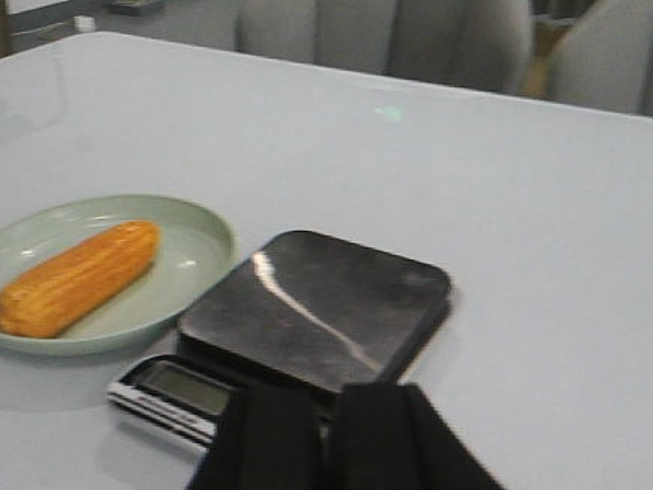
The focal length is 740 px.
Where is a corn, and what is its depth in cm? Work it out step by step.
Location: (62, 288)
Edge pixels: (0, 330), (156, 226)
Size in pixels = √((156 - 0)² + (330 - 226)²) = 187 px
True size ≈ 13.3 cm
Distance = focal length · true size / size in pixels = 740 · 13.3 / 187 = 52.6 cm
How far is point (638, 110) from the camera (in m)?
1.07
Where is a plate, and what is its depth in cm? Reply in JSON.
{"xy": [196, 249], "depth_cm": 57.8}
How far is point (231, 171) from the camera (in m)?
0.73
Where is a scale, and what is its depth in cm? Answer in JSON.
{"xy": [320, 314], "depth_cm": 45.3}
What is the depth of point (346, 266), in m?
0.50
